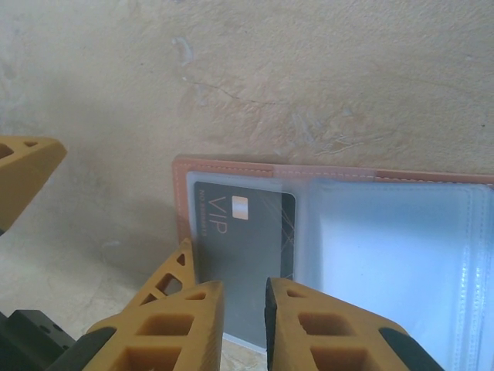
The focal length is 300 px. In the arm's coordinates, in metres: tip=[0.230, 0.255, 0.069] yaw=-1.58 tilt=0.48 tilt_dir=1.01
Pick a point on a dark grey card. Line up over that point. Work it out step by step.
Dark grey card: at (247, 239)
Spot straight below the gripper: (293, 235)
Offset right in the image: about -0.023 m
Offset up in the image: about -0.006 m
Image right, in the arm's axes = (cos(yaw), sin(yaw)) = (cos(-1.58), sin(-1.58)) = (-0.009, -1.000)
Image up, in the arm's axes = (-sin(yaw), cos(yaw)) = (1.000, -0.009)
Move = offset right * image right + offset up * image up = -0.023 * (-0.009, -1.000) + (-0.006) * (1.000, -0.009) = (-0.006, 0.023) m
Target = tip + move = (0.230, 0.255) + (-0.006, 0.023) = (0.224, 0.278) m
Length of the move = sqrt((-0.006)^2 + 0.023^2) = 0.024 m
Lined up already (within 0.02 m)? 0.024 >= 0.02, so no
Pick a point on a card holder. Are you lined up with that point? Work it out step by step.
Card holder: at (386, 255)
Spot straight below the gripper: (293, 235)
Offset right in the image: about 0.039 m
Offset up in the image: about -0.002 m
Image right, in the arm's axes = (cos(yaw), sin(yaw)) = (cos(-1.58), sin(-1.58)) = (-0.009, -1.000)
Image up, in the arm's axes = (-sin(yaw), cos(yaw)) = (1.000, -0.009)
Move = offset right * image right + offset up * image up = 0.039 * (-0.009, -1.000) + (-0.002) * (1.000, -0.009) = (-0.002, -0.039) m
Target = tip + move = (0.230, 0.255) + (-0.002, -0.039) = (0.228, 0.216) m
Length of the move = sqrt((-0.002)^2 + (-0.039)^2) = 0.039 m
Lined up (within 0.02 m)? 0.039 >= 0.02, so no
